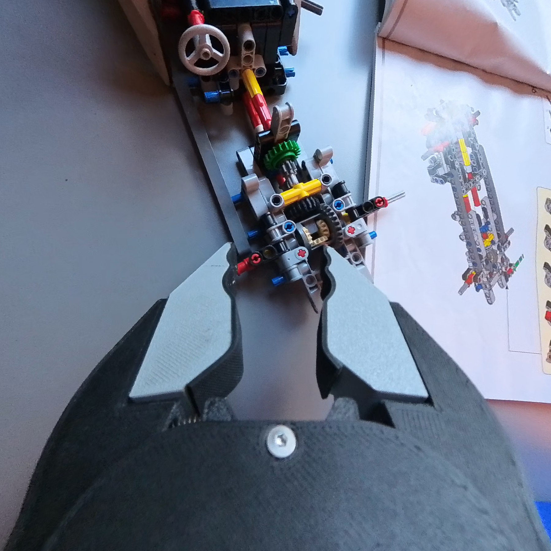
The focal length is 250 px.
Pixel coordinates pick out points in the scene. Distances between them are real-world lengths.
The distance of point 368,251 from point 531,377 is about 152 mm.
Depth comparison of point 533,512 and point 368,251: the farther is point 368,251.
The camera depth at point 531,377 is 177 mm.
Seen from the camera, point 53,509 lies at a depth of 46 mm.
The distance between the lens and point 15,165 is 136 mm.
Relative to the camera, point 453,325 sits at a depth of 171 mm.
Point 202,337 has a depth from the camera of 78 mm.
